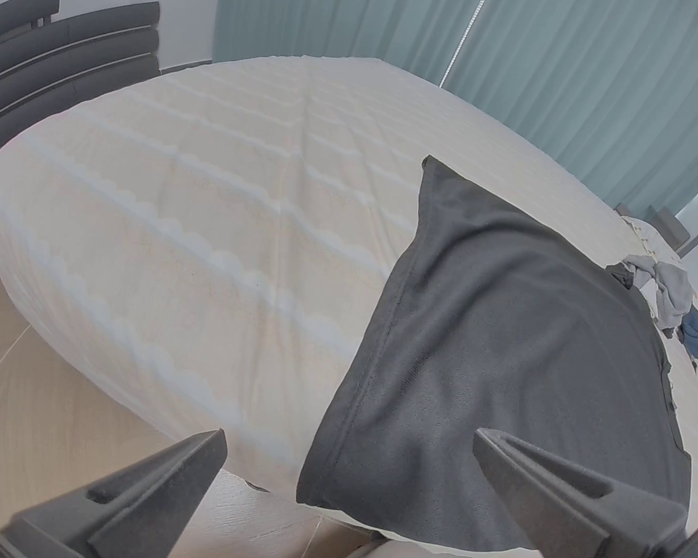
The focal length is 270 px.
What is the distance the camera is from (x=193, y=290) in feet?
0.511

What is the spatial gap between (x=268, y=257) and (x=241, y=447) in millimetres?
124

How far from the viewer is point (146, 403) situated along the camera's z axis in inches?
5.70

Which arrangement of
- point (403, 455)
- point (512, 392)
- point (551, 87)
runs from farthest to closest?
point (551, 87) → point (512, 392) → point (403, 455)

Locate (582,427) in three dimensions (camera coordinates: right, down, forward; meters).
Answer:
(0.210, 0.127, 0.172)

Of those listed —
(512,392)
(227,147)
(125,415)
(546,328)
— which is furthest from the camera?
(125,415)

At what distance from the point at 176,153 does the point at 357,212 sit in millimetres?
190

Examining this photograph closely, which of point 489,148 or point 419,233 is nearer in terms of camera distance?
point 419,233

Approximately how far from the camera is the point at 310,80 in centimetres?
49.8

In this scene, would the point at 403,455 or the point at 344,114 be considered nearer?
the point at 403,455

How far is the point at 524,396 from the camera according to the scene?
0.569 ft

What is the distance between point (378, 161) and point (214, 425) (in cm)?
32.9

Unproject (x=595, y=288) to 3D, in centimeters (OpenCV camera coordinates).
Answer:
(38.1, 0.6, 32.9)

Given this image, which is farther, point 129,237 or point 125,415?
point 125,415

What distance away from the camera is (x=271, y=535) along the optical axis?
349 millimetres

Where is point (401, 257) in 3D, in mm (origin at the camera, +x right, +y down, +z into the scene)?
(45, -19, 230)

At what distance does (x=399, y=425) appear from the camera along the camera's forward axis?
0.464 feet

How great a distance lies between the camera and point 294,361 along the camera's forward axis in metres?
0.150

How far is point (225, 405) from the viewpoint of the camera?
12.8 centimetres

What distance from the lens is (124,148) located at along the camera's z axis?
21.4 cm

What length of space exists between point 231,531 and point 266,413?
0.449 metres

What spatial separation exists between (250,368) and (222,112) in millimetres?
338

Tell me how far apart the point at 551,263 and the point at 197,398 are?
407 millimetres
